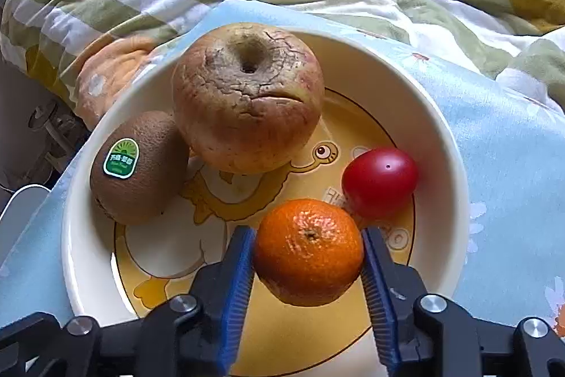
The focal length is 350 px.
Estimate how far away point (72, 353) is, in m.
0.055
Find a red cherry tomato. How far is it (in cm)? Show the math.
Location: (380, 183)
Endpoints: (353, 158), (403, 208)
Apparent size = sqrt((403 - 353)^2 + (208 - 158)^2) = 71 px
Actual size ≈ 3.1 cm
Depth = focal length * actual size / apparent size = 350 * 3.1 / 71 = 15.3 cm
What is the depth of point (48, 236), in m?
0.189
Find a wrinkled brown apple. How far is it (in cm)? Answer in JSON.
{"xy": [247, 97], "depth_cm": 13.2}
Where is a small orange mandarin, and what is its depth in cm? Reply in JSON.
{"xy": [308, 257], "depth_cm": 10.0}
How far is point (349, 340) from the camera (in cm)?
13.3
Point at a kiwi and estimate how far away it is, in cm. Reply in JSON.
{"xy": [136, 167], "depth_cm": 15.6}
